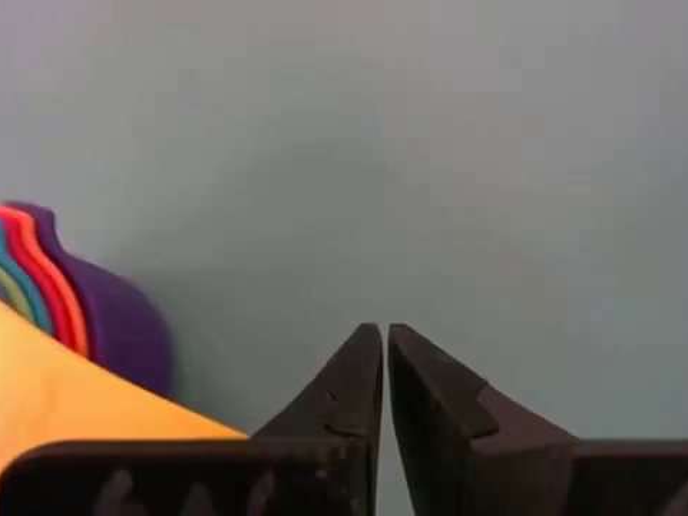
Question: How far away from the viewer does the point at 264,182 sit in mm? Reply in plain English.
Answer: Along the camera's viewing axis, the point at 264,182 is 178 millimeters out.

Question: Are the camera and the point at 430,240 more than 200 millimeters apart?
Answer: No

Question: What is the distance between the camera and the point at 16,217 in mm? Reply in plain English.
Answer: The picture puts the point at 16,217 at a depth of 122 millimeters.

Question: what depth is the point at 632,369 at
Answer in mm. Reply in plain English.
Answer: As far as I can tell, the point at 632,369 is 148 millimeters from the camera.

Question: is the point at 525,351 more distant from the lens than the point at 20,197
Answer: No

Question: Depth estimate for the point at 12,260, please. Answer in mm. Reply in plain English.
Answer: In this image, the depth of the point at 12,260 is roughly 115 millimeters.

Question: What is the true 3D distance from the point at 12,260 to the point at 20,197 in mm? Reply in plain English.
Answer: The estimated distance from the point at 20,197 to the point at 12,260 is 94 millimeters.

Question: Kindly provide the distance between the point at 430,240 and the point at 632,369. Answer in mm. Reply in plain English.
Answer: The distance of the point at 430,240 from the point at 632,369 is about 77 millimeters.

